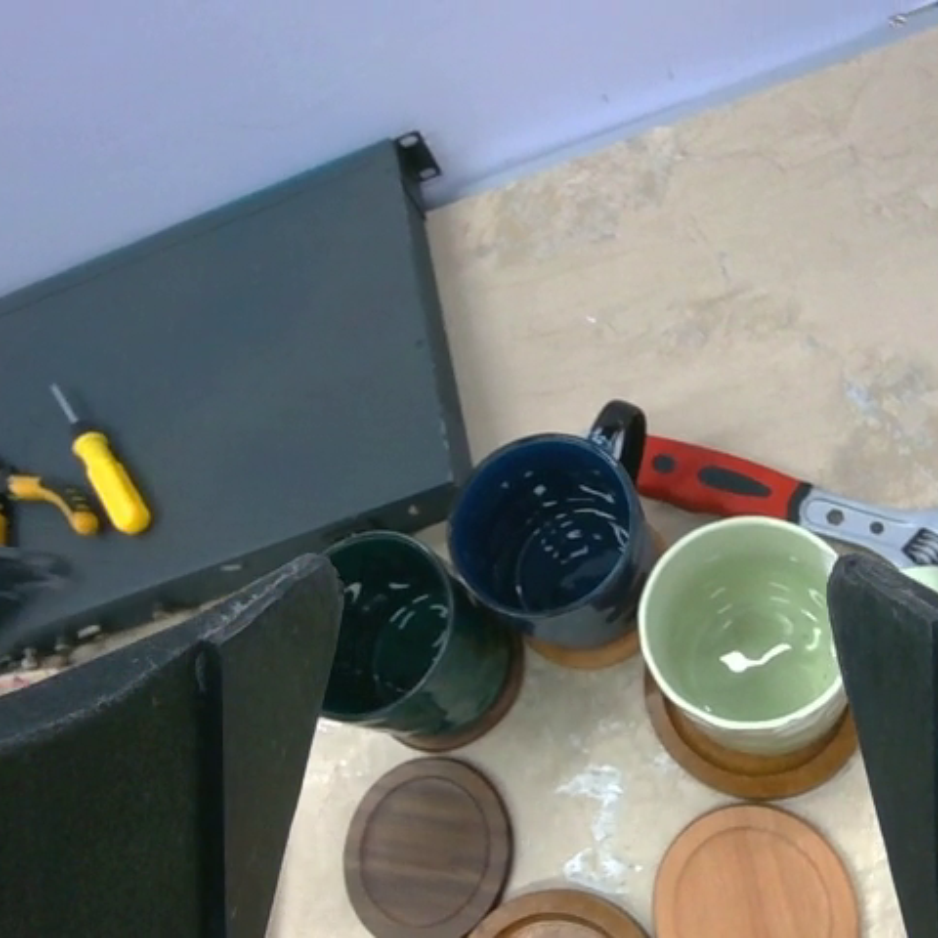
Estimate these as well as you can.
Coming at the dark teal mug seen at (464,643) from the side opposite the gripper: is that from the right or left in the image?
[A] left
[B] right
A
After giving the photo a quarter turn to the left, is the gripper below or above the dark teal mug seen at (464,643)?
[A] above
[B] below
A
